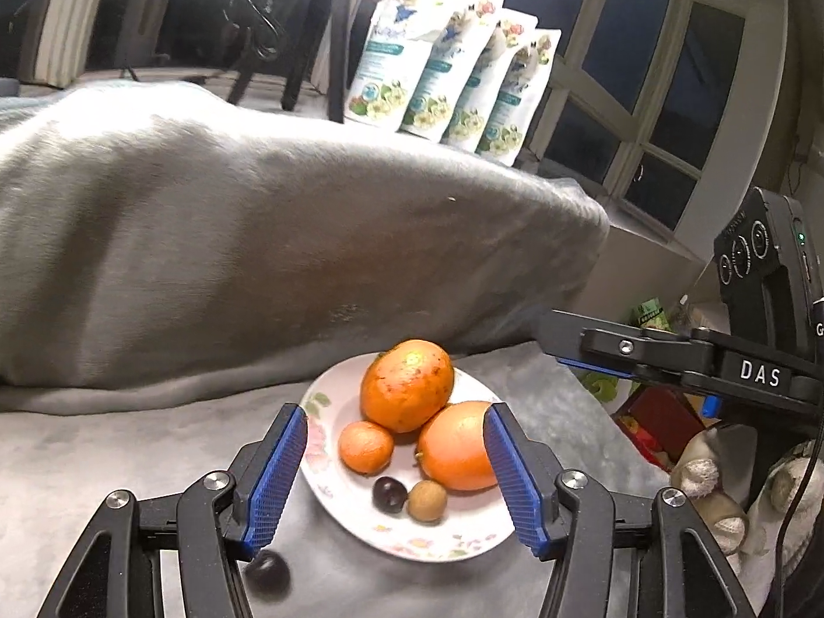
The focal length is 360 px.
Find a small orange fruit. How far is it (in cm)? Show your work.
Position in the image: (365, 446)
Opposite edges: (338, 438), (391, 457)
Apparent size = sqrt((391 - 338)**2 + (457 - 438)**2) = 56 px
Physical size ~ 3.7 cm
Distance from the camera = focal length * physical size / apparent size = 360 * 3.7 / 56 = 23.8 cm
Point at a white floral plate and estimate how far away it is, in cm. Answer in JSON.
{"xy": [475, 525], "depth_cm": 20.6}
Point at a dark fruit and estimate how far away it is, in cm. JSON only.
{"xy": [391, 494], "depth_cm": 20.7}
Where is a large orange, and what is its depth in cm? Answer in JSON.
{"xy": [452, 457], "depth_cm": 21.4}
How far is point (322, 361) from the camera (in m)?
0.297
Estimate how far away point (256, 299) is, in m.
0.219
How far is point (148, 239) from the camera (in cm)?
16.2
